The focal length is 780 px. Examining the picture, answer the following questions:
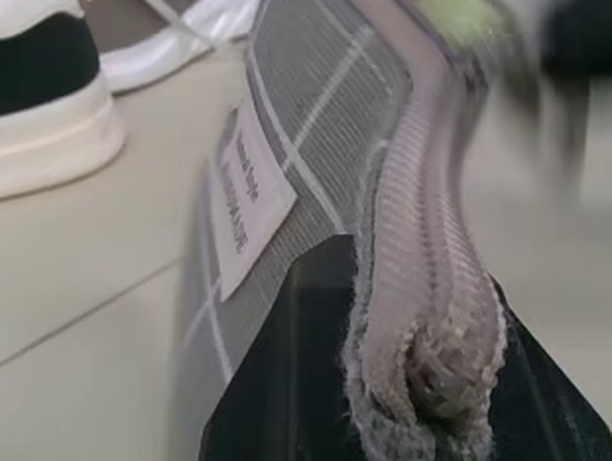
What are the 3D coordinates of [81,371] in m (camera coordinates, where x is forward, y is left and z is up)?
(0.247, 0.071, -0.045)

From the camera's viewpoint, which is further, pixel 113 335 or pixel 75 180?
pixel 75 180

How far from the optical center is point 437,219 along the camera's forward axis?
0.236 ft

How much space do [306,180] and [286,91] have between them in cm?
2.1

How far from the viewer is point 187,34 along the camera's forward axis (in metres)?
0.477

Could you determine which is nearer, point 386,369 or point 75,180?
point 386,369

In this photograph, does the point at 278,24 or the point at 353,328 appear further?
the point at 278,24

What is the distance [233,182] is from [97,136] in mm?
235

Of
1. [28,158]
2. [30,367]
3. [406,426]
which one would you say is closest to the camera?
[406,426]

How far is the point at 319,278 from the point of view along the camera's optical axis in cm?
7.7

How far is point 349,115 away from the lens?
11.5 centimetres

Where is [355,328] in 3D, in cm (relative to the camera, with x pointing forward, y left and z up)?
(6.7, -0.4, -0.8)

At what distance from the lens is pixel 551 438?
6.2 cm

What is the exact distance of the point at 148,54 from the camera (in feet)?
1.496

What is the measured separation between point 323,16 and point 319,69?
1.1 centimetres

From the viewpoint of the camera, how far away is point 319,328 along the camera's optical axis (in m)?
0.071

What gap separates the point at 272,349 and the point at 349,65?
6.0 centimetres

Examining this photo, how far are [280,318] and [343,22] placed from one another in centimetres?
6.6

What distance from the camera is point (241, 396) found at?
2.67 inches

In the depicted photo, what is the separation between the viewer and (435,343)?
0.199ft

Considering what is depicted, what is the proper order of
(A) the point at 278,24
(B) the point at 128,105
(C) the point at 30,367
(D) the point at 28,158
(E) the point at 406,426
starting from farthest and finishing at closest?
1. (B) the point at 128,105
2. (D) the point at 28,158
3. (C) the point at 30,367
4. (A) the point at 278,24
5. (E) the point at 406,426

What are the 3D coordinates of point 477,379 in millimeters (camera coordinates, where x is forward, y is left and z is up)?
(61, -13, -12)
